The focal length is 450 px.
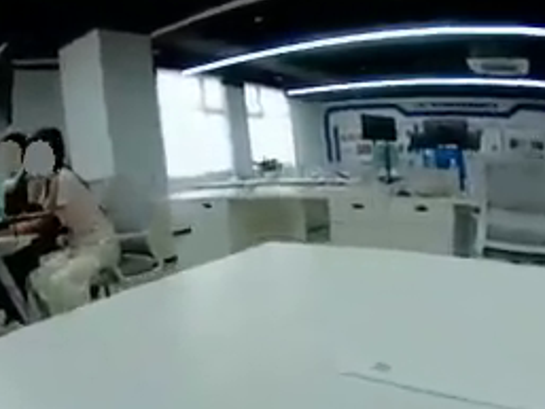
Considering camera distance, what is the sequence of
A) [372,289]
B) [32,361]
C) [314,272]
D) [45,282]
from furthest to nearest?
[45,282]
[314,272]
[372,289]
[32,361]

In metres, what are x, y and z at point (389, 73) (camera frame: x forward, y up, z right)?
(6.509, 2.069, 1.810)

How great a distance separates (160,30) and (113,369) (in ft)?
15.60

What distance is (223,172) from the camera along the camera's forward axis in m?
6.18

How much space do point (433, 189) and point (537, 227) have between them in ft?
2.42

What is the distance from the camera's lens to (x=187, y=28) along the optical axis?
194.49 inches

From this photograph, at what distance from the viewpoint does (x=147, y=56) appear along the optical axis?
4.62 metres

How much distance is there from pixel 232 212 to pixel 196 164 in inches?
107.19

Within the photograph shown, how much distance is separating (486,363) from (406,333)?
11.7 centimetres

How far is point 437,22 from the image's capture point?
4.43m

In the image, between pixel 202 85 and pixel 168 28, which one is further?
pixel 202 85

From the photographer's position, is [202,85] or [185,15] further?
[202,85]

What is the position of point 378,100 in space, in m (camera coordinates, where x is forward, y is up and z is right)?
(6.851, 1.696, 1.695)

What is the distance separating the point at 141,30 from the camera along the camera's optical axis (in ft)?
14.93

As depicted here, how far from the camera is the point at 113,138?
417.7 cm

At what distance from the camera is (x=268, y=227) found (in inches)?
139.88

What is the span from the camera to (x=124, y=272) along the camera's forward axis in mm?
2172

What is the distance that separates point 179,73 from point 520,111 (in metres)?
5.22

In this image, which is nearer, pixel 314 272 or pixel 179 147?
pixel 314 272

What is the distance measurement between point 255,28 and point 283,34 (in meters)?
0.39

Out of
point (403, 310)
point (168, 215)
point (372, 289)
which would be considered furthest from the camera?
point (168, 215)

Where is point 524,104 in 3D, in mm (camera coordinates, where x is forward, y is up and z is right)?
(6306, 1849, 4081)

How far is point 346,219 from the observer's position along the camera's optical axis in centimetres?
276.0
